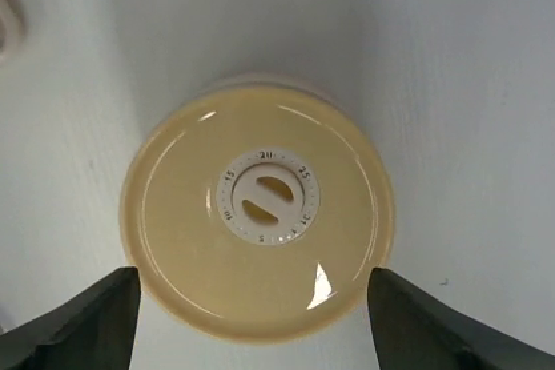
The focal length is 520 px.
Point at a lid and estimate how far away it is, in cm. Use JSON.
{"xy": [257, 212], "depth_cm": 21.6}
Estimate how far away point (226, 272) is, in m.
0.227
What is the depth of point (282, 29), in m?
0.256
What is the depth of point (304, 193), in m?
0.212
